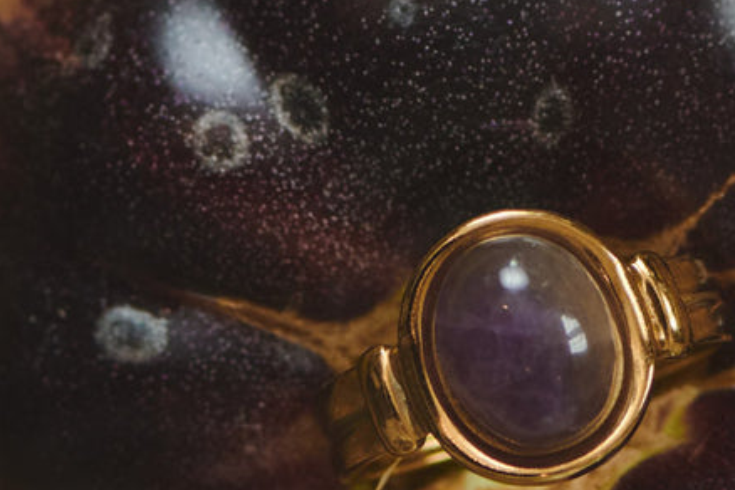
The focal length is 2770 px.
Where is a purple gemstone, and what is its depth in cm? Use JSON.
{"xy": [524, 344], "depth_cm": 14.8}
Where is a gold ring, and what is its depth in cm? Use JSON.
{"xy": [522, 353], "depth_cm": 14.8}
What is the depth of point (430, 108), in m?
0.165
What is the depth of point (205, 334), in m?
0.169
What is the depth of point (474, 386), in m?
0.149
